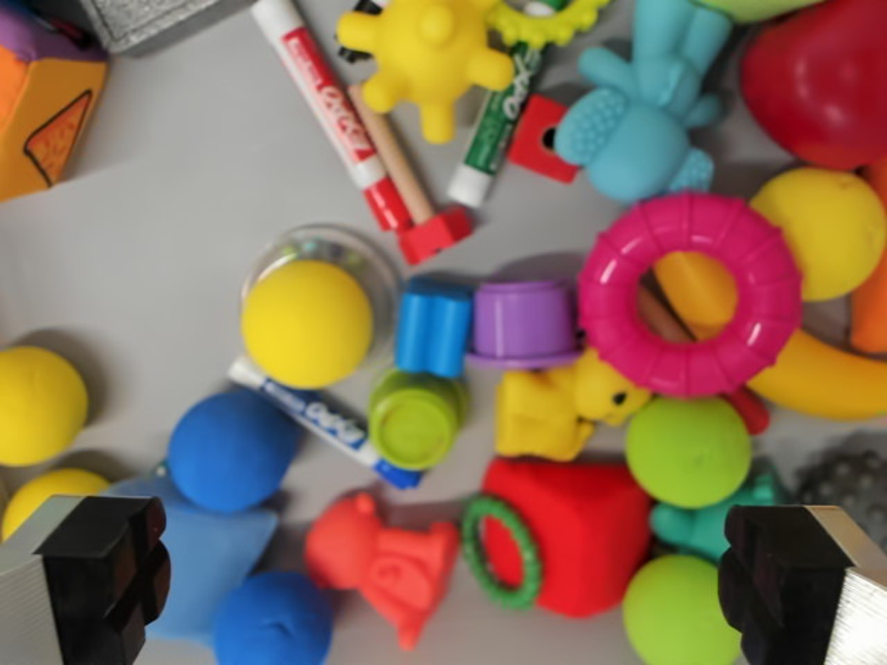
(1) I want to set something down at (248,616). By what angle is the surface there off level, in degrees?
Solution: 54 deg.
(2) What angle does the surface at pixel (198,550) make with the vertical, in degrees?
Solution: 53 deg.
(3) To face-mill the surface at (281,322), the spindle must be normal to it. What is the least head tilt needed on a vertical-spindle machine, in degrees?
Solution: 17 deg.
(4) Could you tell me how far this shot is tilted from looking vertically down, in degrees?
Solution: 18 deg.
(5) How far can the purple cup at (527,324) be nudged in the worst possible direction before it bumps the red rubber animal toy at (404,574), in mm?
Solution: 102 mm.
